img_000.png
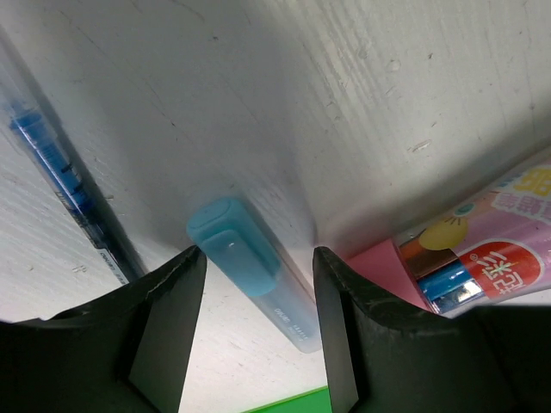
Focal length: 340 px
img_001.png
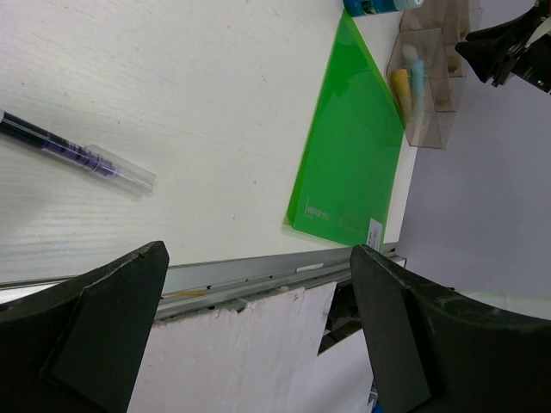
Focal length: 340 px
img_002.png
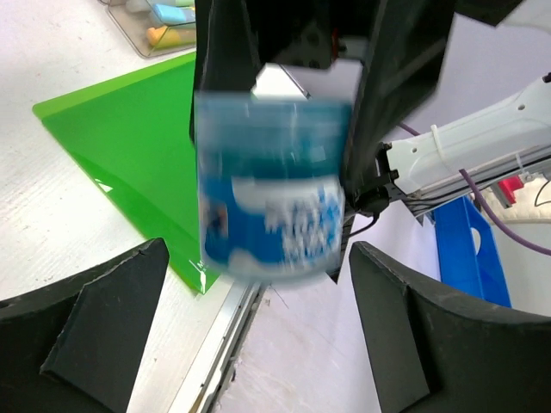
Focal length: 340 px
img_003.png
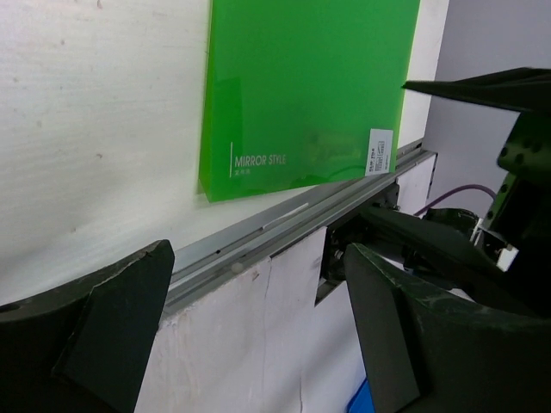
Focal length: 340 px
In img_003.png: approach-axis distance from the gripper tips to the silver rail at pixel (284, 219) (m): 0.112
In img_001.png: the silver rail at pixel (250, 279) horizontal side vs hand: left
